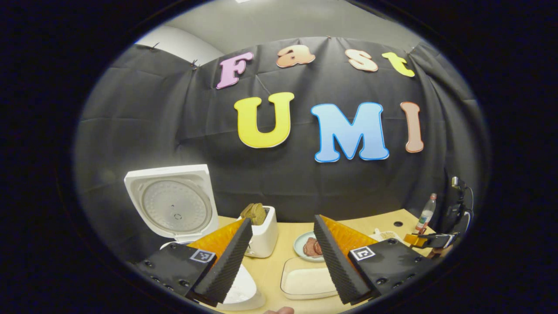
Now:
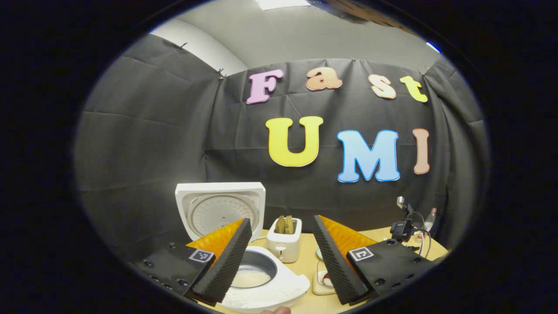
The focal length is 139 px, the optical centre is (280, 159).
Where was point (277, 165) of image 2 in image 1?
[248, 148]
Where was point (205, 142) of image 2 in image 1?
[179, 132]
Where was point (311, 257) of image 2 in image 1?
[287, 252]
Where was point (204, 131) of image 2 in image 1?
[177, 122]
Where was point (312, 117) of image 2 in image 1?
[282, 93]
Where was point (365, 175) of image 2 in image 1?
[346, 154]
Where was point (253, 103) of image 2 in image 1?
[222, 88]
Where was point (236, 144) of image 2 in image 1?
[207, 130]
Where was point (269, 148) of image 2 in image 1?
[238, 130]
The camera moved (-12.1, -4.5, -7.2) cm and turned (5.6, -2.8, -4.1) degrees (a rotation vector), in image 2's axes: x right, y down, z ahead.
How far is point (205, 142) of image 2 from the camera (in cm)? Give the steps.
Match in image 1: (179, 132)
Lens distortion: too large to triangulate
Depth ~ 97.0 cm
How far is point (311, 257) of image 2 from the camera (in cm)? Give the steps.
Match in image 1: (287, 252)
Lens distortion: too large to triangulate
Depth ~ 49.8 cm
